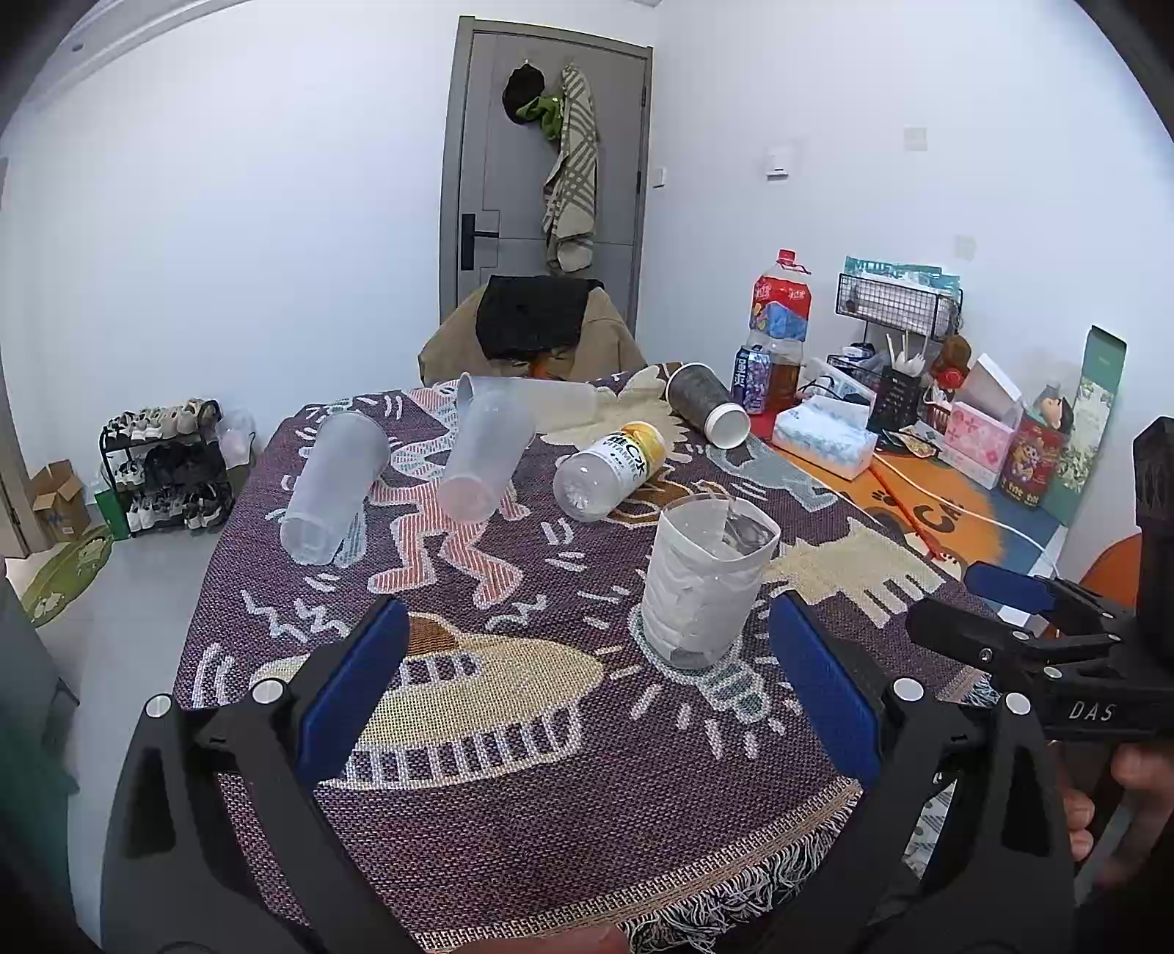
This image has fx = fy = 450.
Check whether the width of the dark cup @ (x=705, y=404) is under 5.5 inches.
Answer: yes
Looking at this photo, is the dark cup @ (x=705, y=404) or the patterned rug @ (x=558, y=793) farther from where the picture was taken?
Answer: the dark cup
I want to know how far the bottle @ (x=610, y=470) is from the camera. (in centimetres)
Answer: 41 centimetres
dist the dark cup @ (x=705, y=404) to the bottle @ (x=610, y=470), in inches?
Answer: 10 inches
